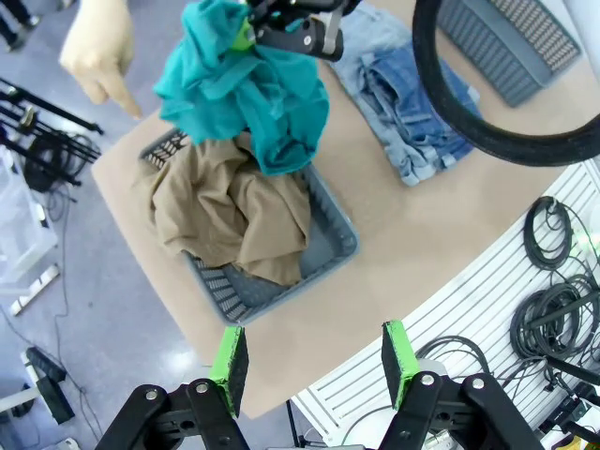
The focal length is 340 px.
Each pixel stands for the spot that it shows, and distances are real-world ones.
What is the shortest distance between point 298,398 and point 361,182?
0.490 meters

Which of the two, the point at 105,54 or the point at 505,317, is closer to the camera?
the point at 105,54

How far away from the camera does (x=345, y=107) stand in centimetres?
60.9

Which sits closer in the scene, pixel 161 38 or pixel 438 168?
pixel 438 168

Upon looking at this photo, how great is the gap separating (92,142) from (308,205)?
1.572 meters

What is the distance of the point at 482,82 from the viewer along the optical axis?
1.987 feet

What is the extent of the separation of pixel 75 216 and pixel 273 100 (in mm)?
1713

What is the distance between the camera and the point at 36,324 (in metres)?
1.486

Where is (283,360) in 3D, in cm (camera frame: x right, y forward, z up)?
(-2.7, 56.7, -23.5)

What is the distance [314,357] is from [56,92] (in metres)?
2.113

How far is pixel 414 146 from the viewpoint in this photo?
54.0 centimetres

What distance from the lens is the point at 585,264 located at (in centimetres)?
69.0

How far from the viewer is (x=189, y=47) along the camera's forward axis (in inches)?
8.35

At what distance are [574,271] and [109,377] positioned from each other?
1.977m

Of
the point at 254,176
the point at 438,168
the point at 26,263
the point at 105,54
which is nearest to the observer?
the point at 105,54

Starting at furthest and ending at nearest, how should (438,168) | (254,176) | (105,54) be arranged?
1. (438,168)
2. (254,176)
3. (105,54)

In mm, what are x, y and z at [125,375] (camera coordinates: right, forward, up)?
(-872, 1443, -749)

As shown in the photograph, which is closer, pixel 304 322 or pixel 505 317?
pixel 304 322

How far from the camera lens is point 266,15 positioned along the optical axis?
197 mm

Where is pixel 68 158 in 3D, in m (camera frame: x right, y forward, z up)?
(-1.275, 1.567, 0.370)

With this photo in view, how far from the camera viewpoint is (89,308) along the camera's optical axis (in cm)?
148.7

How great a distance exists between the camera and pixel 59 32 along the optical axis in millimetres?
1656

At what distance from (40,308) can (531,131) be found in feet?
7.399
